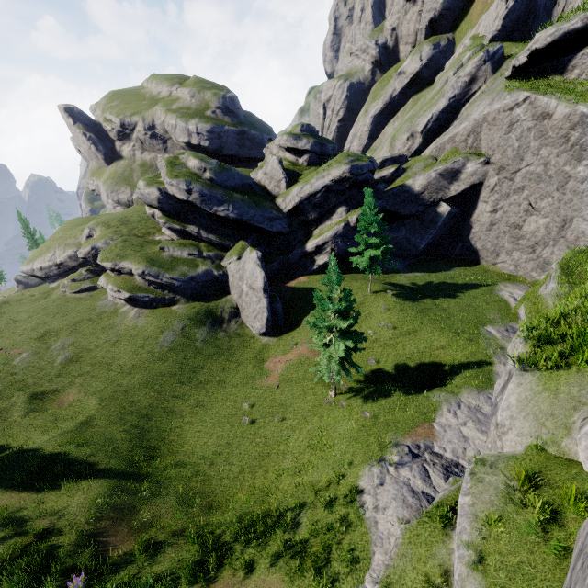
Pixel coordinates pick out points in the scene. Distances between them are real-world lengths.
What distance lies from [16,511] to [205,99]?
6142 cm

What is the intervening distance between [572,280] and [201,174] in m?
36.4

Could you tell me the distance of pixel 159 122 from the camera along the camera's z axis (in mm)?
54719

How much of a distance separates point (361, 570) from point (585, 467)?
312 inches

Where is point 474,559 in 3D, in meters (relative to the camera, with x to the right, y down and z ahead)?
(5.00, 7.36, 8.14)

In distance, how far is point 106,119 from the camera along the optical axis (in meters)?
58.2

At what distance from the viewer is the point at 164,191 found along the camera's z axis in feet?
113

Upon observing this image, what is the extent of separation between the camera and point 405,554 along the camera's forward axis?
10031mm

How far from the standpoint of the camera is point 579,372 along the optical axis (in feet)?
33.9

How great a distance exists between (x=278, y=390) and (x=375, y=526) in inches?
551

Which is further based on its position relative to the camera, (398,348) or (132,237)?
(132,237)

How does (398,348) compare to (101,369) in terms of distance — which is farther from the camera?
(101,369)

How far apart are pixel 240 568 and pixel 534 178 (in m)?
38.2

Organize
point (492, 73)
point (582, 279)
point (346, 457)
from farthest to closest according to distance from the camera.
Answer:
point (492, 73)
point (582, 279)
point (346, 457)

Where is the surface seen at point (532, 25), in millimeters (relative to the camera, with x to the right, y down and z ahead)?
(35048, -39505, 43219)

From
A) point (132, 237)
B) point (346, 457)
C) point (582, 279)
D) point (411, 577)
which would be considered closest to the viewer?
point (411, 577)

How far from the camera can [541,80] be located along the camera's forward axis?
29.8m

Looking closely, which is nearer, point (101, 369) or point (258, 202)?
point (101, 369)

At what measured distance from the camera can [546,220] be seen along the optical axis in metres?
28.6

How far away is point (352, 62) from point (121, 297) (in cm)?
7041

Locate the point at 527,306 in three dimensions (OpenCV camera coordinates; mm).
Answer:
(18367, 974, 23094)

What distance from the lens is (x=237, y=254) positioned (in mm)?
34938

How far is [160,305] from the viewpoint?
33250mm
